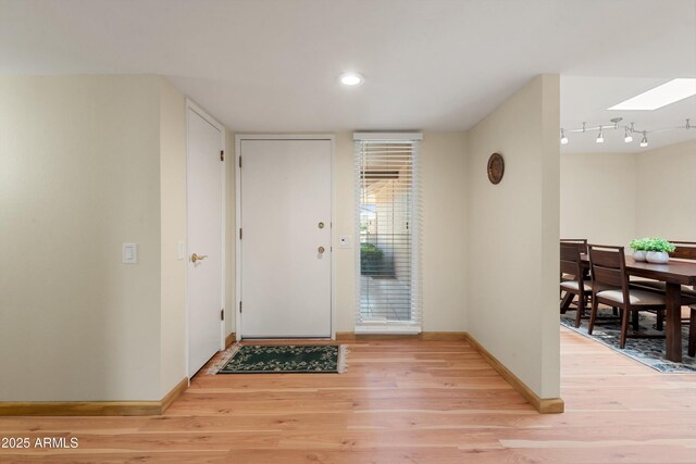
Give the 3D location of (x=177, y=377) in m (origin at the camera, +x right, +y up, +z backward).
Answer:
(-1.24, -1.06, -2.34)

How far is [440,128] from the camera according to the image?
11.0 feet

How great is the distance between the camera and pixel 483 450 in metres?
1.78

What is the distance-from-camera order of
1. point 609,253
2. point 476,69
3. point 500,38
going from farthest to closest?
point 609,253
point 476,69
point 500,38

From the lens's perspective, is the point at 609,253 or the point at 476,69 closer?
the point at 476,69

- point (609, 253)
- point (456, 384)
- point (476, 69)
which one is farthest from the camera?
point (609, 253)

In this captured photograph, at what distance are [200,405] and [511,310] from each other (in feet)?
7.90

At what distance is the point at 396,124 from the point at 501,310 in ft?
6.46

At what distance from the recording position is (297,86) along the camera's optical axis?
7.47 ft

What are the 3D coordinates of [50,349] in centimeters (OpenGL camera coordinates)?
(-194, -76, -209)

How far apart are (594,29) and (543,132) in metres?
0.60

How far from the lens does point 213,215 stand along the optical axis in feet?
9.78

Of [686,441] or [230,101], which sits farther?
[230,101]

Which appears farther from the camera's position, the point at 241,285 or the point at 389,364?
the point at 241,285

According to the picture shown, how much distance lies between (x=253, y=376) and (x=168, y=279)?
1082 mm

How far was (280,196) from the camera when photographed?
343 centimetres

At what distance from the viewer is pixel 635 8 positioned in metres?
1.48

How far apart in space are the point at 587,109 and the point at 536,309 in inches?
86.5

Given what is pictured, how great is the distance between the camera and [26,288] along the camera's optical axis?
209cm

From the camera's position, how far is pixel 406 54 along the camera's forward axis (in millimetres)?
1873

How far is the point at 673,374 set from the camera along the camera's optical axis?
2.63 metres

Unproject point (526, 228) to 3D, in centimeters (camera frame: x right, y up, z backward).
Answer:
(128, 2, -231)

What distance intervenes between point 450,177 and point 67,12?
3148 millimetres
